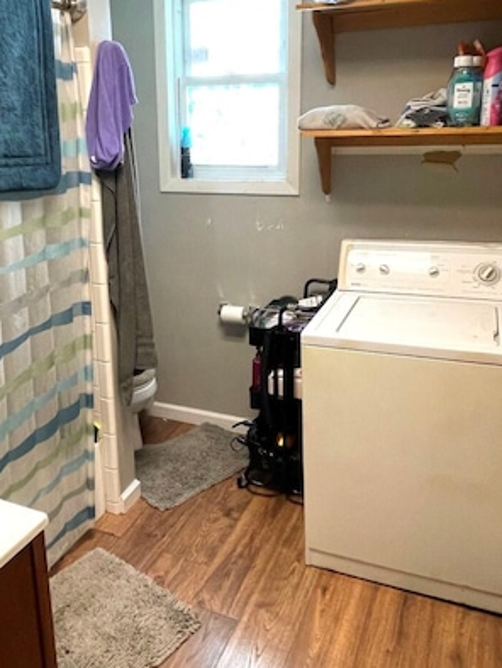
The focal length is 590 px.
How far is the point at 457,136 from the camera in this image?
2.04 meters

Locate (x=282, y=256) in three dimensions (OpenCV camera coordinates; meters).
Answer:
(0.13, -0.36, 2.65)

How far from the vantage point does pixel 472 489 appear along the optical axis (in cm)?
185

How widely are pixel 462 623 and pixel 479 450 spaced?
572mm

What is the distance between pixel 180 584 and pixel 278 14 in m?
2.25

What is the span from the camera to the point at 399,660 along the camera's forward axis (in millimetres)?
1822

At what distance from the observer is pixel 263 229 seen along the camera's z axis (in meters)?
2.64

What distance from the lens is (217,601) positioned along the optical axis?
6.59 ft

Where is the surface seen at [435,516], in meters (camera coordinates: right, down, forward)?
(0.56, 0.55, 1.93)

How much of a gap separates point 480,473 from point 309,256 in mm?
1151

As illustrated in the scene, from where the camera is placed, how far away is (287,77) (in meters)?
2.41

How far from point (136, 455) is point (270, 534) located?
80cm

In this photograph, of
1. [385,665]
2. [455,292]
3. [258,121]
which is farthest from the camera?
[258,121]

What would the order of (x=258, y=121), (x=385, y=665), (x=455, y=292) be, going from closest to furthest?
(x=385, y=665) < (x=455, y=292) < (x=258, y=121)

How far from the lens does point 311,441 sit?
2.00m

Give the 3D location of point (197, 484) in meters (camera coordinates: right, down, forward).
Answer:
(-0.24, 0.62, 2.60)

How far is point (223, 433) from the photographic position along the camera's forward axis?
2.99 metres

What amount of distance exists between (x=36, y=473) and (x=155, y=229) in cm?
132

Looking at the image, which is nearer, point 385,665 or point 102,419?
point 385,665

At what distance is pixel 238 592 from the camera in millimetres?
2044

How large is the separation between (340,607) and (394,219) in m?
1.42

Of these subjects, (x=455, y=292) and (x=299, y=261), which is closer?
(x=455, y=292)

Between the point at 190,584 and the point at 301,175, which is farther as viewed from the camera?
the point at 301,175
